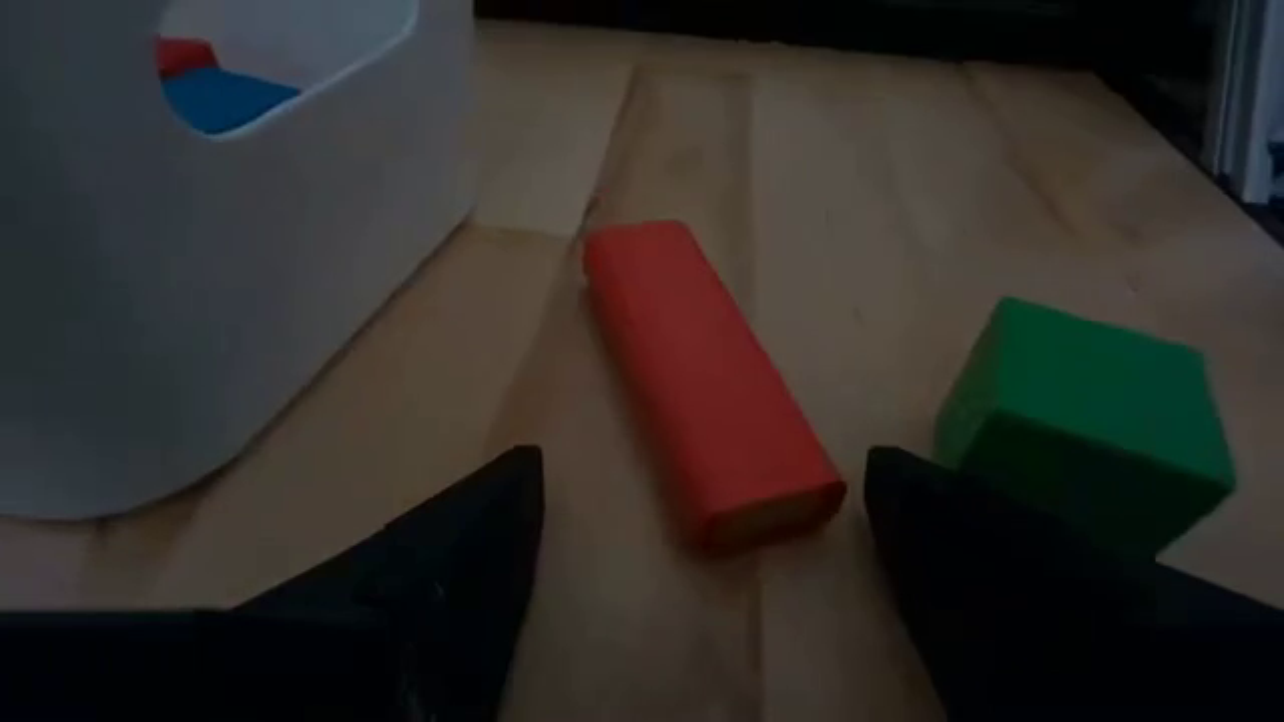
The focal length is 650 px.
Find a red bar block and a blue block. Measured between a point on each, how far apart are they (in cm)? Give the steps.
Red bar block: at (755, 490), depth: about 9.8 cm
Blue block: at (221, 99), depth: about 14.0 cm
Difference in the image plane: about 13.3 cm
Depth difference = 14.0 - 9.8 = 4.2 cm
Straight-line distance = sqrt(difference in the image plane^2 + depth difference^2) = sqrt(13.3^2 + 4.2^2) = 13.9 cm
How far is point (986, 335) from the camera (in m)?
0.110
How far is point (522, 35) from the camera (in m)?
0.273
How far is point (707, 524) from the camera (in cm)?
9.7
